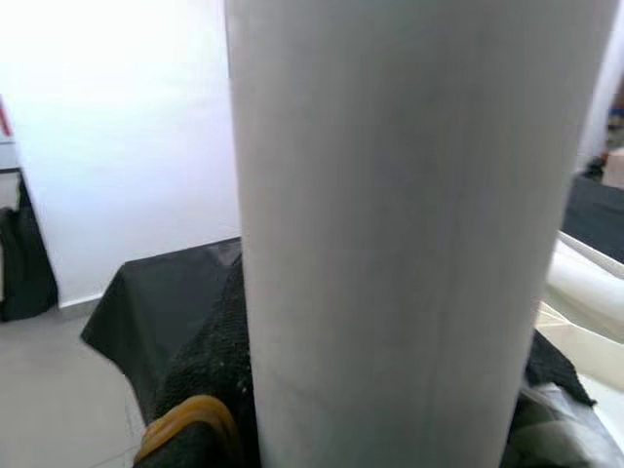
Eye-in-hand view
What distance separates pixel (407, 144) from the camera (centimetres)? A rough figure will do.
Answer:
Its depth is about 4 cm.
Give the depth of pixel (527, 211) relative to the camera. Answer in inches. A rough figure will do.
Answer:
2 in from the camera.
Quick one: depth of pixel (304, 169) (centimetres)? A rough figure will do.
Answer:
Depth: 5 cm.
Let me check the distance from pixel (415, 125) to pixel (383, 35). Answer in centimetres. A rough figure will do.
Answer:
My estimate is 1 cm.
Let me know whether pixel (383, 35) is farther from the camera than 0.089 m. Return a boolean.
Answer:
false
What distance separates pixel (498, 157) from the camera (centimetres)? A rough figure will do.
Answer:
Estimated at 4 cm.
